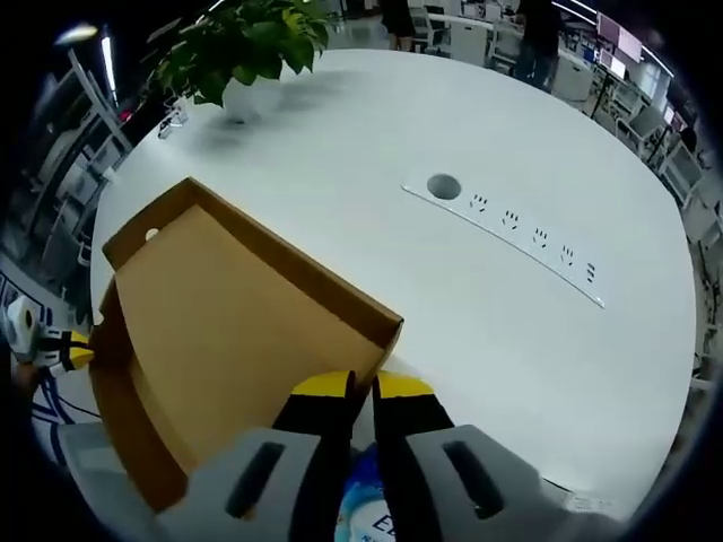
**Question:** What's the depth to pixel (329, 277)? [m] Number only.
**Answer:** 0.155

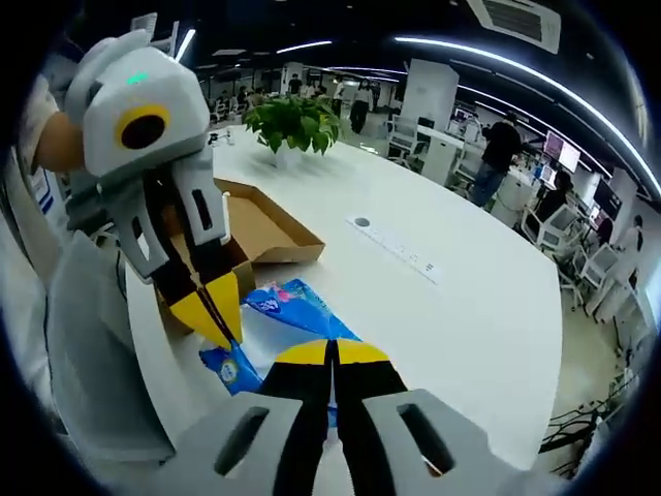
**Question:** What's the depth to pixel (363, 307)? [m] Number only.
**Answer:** 0.371

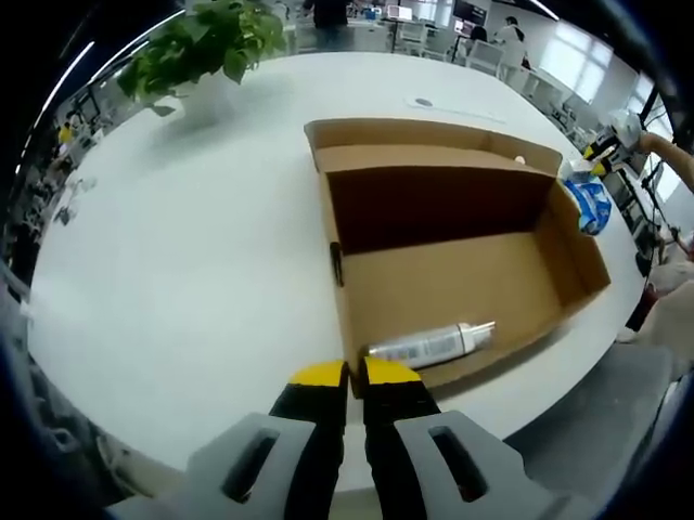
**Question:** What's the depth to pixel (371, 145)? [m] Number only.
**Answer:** 0.286

